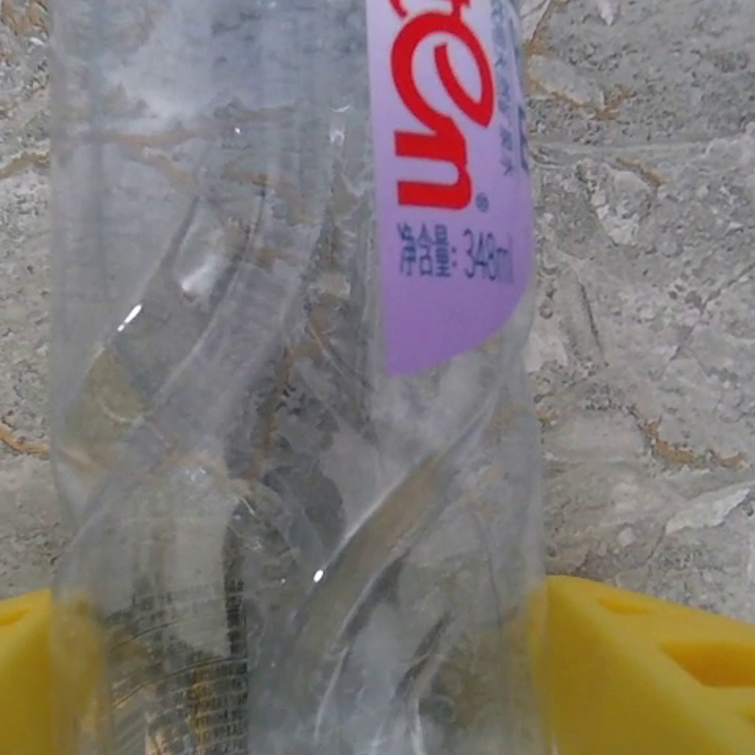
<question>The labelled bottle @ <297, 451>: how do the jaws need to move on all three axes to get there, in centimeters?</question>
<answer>The move is 0.2 centimetres left, 2.4 centimetres up and 0.6 centimetres forward.</answer>
